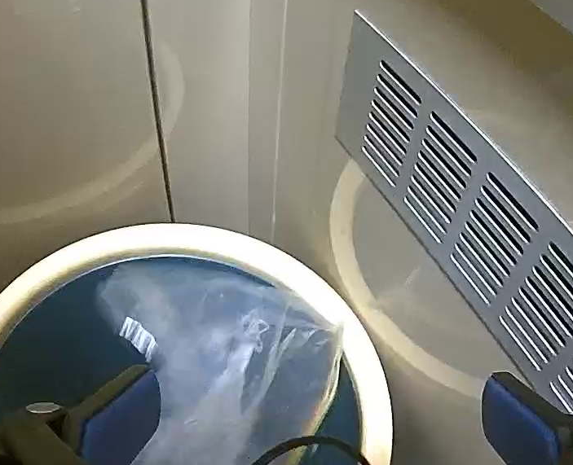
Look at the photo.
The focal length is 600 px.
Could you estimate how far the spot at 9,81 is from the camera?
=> 311 mm
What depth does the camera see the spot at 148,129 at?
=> 400 mm
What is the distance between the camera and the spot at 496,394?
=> 116 mm
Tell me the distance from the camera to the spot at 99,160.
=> 394 mm
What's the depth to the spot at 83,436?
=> 94 mm
